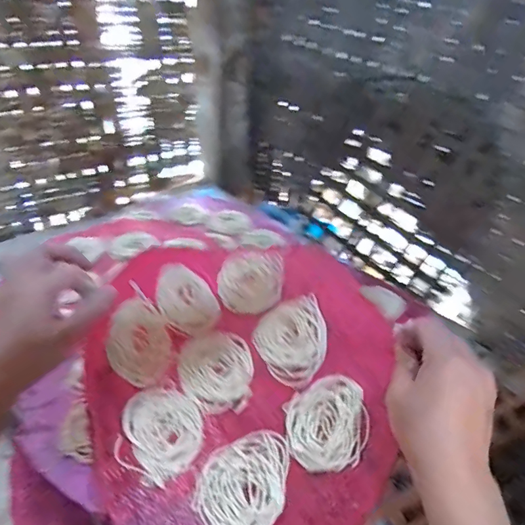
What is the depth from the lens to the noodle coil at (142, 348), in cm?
41.0
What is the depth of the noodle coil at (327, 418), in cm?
37.8
